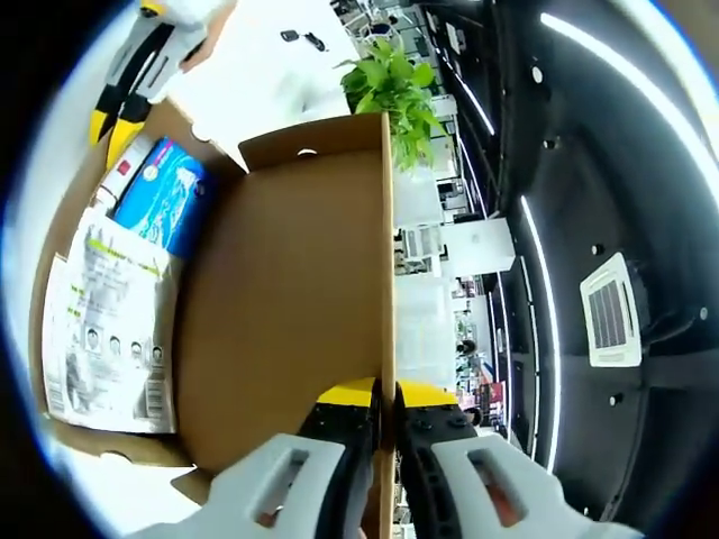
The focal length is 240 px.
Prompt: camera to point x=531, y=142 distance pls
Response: 259.8 cm

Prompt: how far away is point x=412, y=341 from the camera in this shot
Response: 89.2 cm

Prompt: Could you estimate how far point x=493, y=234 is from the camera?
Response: 481.2 cm

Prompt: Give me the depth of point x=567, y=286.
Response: 247.1 cm

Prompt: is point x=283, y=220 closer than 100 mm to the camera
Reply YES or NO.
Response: NO

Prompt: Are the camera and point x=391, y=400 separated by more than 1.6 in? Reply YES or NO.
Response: YES

